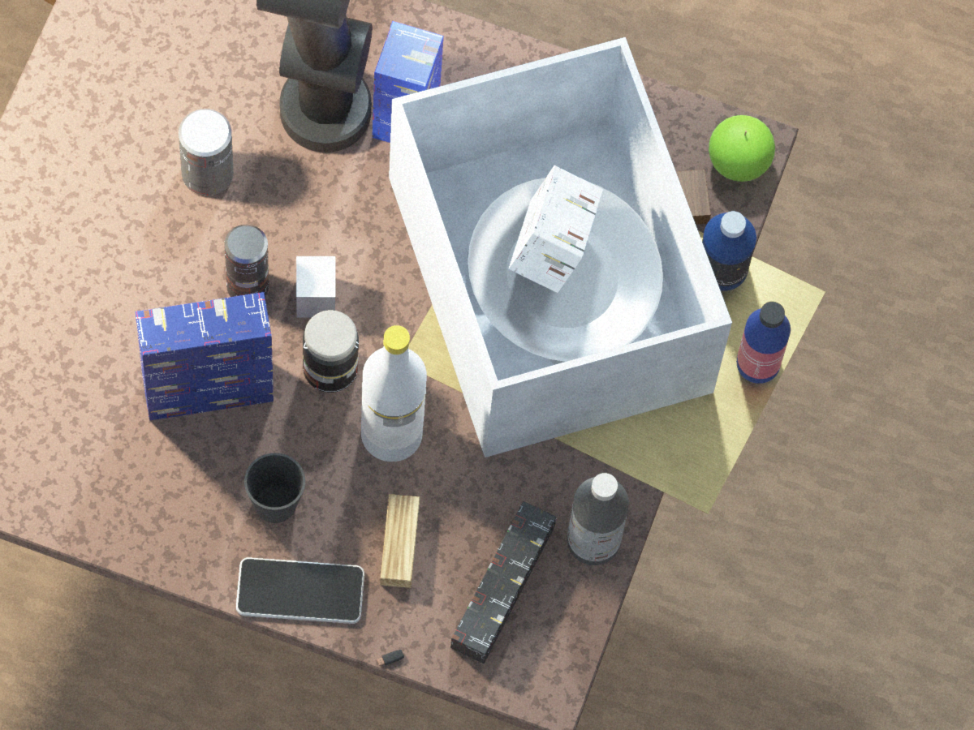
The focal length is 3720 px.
The direct distance between the plate at pixel (588, 297) and the block at pixel (399, 541) works out to 1.2 feet.
The distance separating the bottle at pixel (764, 343) and the box at pixel (503, 582) is roughly 1.4 feet.
The plate at pixel (588, 297) sits 15.0 feet from the camera.
In camera coordinates, the bottle at pixel (764, 343) has a depth of 14.9 feet.
Seen from the camera, the box at pixel (503, 582) lies at a depth of 14.7 feet.
